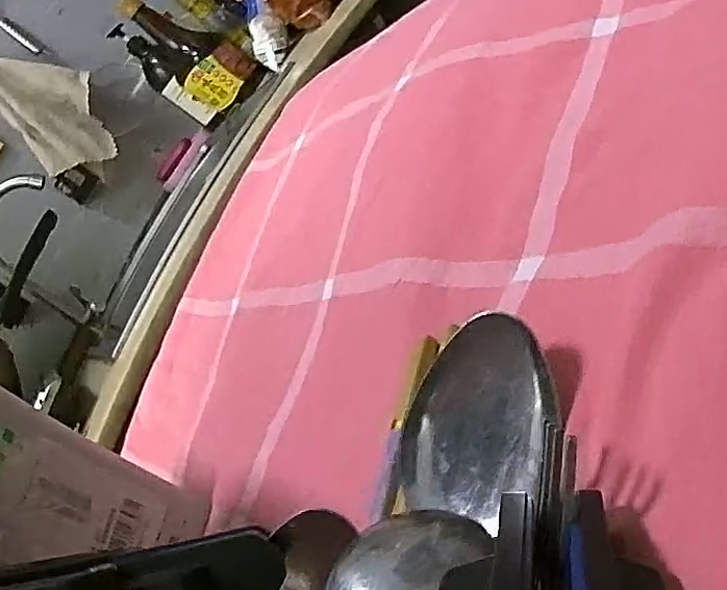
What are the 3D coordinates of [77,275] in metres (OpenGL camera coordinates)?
(-0.496, 0.041, -1.025)

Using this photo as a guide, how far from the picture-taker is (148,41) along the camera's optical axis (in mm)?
977

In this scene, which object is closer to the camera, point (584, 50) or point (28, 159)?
point (584, 50)

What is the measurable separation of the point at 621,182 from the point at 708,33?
0.06 metres

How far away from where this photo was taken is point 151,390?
38.5 cm

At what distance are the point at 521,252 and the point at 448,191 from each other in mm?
52

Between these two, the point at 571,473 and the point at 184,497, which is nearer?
the point at 571,473

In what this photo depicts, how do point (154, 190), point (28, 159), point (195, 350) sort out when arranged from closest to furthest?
point (195, 350) < point (28, 159) < point (154, 190)

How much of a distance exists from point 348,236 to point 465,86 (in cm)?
7.4

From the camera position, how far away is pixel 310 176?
0.32 m

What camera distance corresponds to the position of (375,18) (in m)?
0.78

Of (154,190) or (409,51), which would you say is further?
(154,190)

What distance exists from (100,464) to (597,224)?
0.686ft

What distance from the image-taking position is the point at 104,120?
3.392 feet

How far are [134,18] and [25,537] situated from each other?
2.795ft

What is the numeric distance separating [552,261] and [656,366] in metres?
0.05

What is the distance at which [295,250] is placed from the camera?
298 mm

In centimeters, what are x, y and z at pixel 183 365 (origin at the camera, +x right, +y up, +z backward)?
(-10.6, -3.9, -36.4)

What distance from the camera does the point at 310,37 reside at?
807mm

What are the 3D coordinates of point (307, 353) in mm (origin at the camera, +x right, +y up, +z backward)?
(-21, -21, -242)

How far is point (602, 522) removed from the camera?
0.318 feet

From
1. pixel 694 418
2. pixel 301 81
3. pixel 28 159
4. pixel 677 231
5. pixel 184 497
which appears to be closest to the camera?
pixel 694 418

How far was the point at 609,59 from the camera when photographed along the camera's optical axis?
185 mm
